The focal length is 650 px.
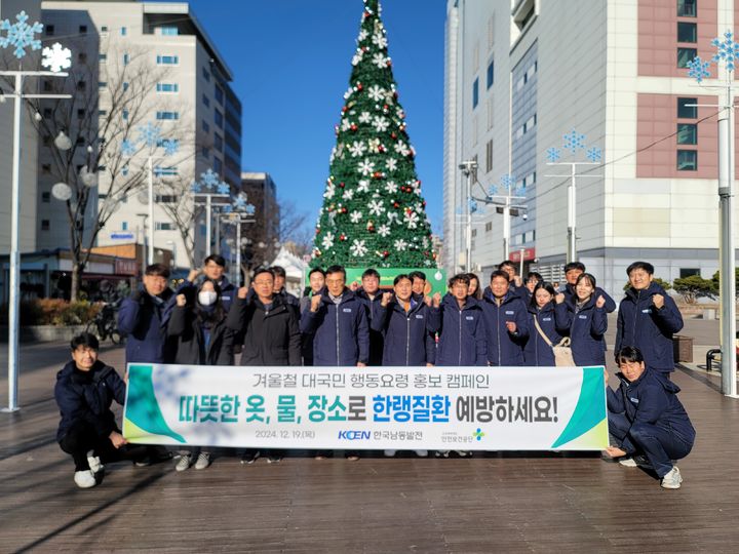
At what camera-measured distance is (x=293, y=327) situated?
652 cm

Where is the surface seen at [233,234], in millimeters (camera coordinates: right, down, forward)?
(-11321, -3546, 54188)

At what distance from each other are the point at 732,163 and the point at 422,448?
8.02 metres

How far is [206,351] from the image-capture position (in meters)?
6.72

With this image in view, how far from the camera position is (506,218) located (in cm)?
2514

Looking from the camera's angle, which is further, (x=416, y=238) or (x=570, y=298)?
(x=416, y=238)

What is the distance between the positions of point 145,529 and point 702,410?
25.8ft

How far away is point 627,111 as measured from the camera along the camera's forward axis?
40875 mm

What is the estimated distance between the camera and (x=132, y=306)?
5930 millimetres

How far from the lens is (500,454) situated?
6.76 metres

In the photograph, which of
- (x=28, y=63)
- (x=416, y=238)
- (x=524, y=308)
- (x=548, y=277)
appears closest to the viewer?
(x=524, y=308)

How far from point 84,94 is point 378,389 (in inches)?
835

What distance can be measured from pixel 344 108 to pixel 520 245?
45761 mm

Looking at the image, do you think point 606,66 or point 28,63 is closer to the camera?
point 28,63

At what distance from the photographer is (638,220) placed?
41250 millimetres

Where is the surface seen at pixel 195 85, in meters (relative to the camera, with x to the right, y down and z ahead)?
(-17.89, -19.68, 66.94)

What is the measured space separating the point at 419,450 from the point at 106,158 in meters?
23.7

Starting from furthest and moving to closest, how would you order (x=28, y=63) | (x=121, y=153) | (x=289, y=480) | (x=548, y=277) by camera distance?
1. (x=548, y=277)
2. (x=28, y=63)
3. (x=121, y=153)
4. (x=289, y=480)

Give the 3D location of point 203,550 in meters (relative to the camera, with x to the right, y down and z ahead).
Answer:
(-1.10, 1.82, 4.33)

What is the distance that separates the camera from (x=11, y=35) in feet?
33.1

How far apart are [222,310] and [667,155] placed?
41197 millimetres

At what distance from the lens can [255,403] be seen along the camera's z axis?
20.5 ft

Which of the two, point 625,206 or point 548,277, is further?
point 548,277
